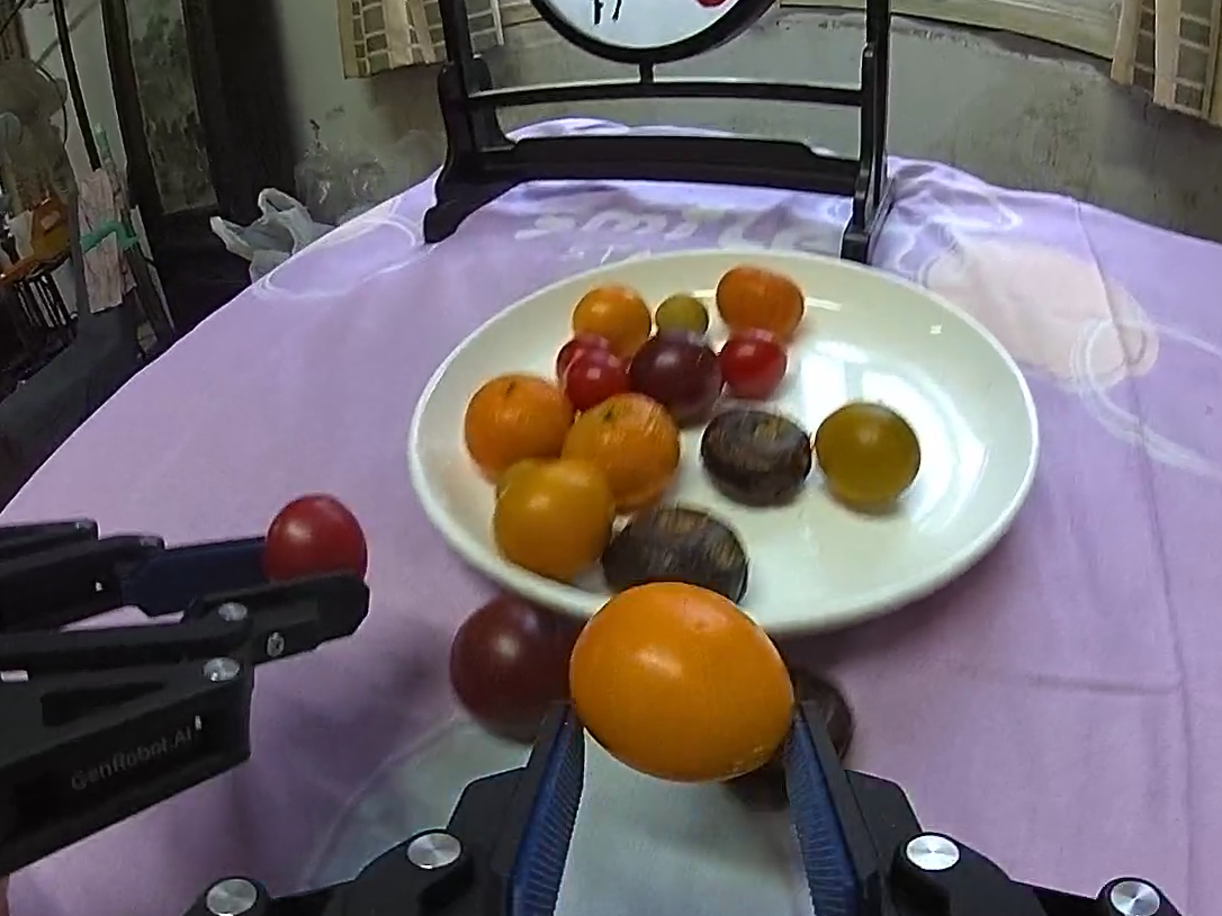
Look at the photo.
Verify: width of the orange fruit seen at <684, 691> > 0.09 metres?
no
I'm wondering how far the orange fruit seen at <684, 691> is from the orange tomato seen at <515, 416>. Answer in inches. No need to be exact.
7 inches
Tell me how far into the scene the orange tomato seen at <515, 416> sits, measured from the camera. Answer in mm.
251 millimetres
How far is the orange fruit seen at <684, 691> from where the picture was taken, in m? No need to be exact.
0.11 metres
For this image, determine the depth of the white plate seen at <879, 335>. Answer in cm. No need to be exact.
32 centimetres
